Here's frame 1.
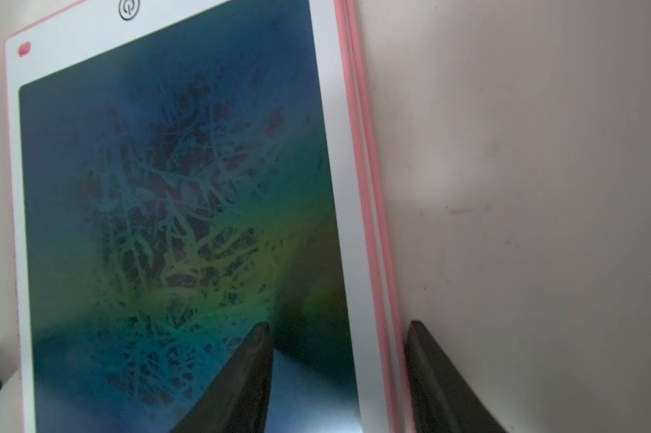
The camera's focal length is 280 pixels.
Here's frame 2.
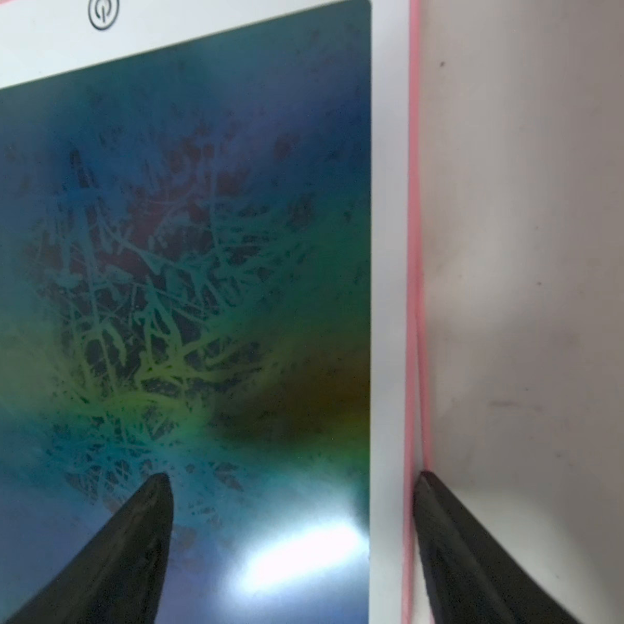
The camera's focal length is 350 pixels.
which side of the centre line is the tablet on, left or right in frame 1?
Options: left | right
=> left
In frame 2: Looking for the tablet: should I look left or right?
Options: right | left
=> left
